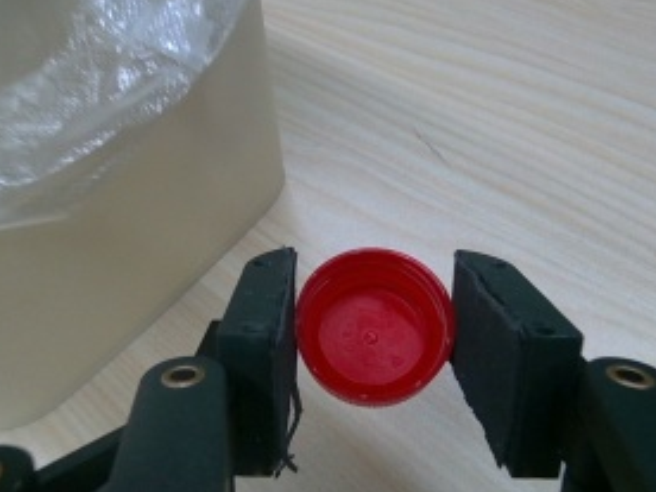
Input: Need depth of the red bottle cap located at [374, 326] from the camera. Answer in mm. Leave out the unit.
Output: 96
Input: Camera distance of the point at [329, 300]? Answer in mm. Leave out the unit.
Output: 97
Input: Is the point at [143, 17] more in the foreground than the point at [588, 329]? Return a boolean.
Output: true
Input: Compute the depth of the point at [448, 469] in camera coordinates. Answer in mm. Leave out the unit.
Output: 137
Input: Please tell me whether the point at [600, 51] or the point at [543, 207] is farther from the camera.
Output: point at [600, 51]
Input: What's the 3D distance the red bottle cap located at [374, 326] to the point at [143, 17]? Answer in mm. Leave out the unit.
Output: 69
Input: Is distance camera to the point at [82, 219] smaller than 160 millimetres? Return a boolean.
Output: true
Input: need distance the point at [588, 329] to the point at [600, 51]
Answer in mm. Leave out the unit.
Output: 143
